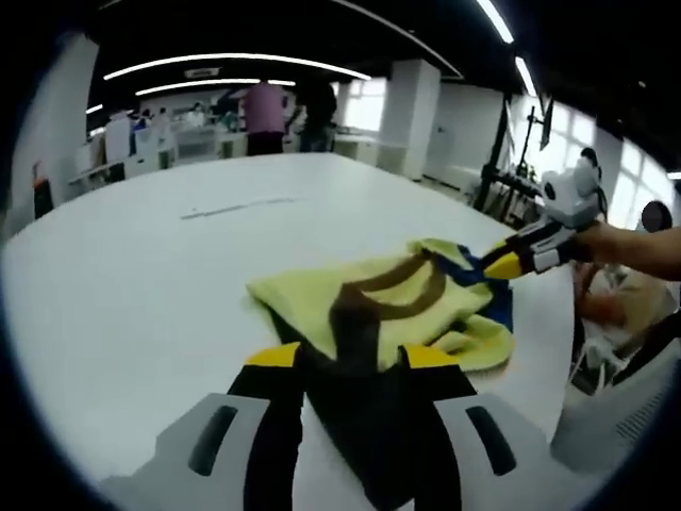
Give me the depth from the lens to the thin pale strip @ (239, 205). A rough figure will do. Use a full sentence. Relative to the camera, the thin pale strip @ (239, 205) sits at a depth of 40cm.
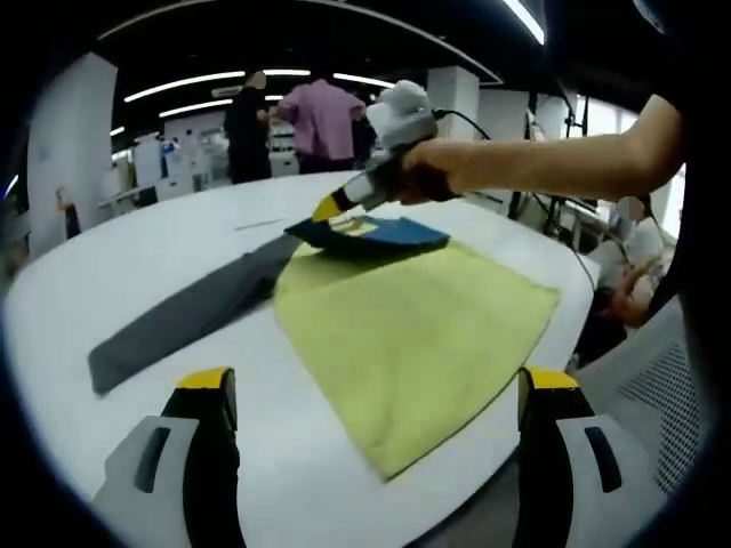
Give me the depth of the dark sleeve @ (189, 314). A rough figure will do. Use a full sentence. Relative to the camera, the dark sleeve @ (189, 314) sits at a depth of 23cm.
